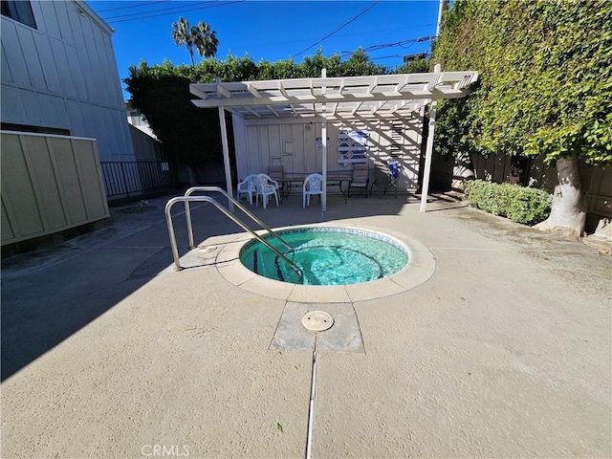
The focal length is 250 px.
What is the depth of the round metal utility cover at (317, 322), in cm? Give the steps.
Endpoints: (300, 322), (334, 319)
Actual span ≈ 28.9 cm
Span in the image = sqrt((334 - 300)^2 + (322 - 319)^2) = 34 px
Distance from the camera = focal length * actual span / span in the image = 250 * 28.9 / 34 = 212.5 cm
